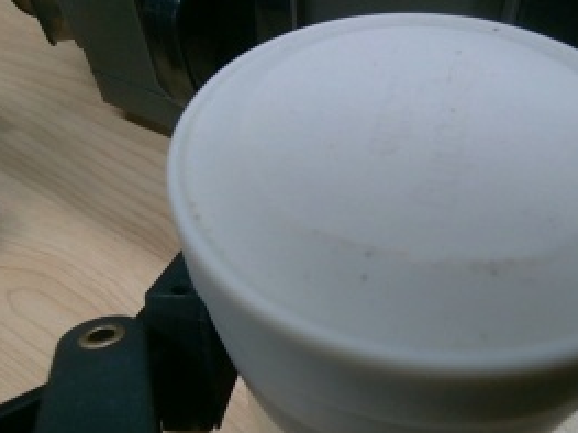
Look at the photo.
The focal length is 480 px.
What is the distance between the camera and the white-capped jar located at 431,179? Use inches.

The depth is 2.1in.

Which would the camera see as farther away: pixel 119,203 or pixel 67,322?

The farther one is pixel 119,203.

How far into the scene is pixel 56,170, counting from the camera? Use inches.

I'd say 9.6in.

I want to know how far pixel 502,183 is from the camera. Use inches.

2.1in, roughly.

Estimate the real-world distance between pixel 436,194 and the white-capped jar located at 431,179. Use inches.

The distance is about 0.1in.

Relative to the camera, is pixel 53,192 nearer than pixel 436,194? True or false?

False.

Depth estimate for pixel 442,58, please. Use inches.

I'd estimate 2.7in.

